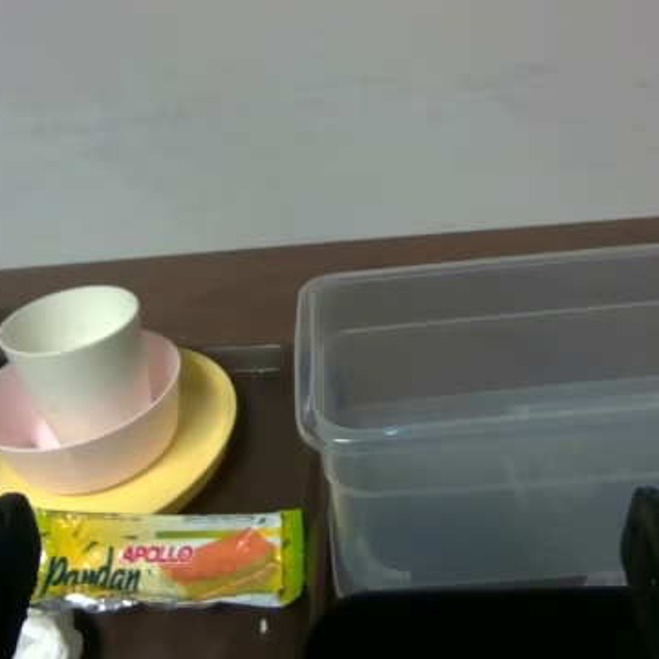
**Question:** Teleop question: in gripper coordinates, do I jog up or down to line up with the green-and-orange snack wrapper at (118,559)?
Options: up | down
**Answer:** down

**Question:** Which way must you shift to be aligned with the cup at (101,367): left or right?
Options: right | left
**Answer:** left

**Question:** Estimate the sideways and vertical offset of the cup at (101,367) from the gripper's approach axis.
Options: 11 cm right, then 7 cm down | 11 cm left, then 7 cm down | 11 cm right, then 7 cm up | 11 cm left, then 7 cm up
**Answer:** 11 cm left, then 7 cm down

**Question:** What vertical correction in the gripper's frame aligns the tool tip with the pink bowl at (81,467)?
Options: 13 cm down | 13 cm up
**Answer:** 13 cm down

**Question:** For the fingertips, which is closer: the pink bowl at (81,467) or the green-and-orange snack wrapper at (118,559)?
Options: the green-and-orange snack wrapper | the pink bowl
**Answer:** the green-and-orange snack wrapper

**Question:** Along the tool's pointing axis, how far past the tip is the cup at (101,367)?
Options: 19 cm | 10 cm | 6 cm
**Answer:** 19 cm

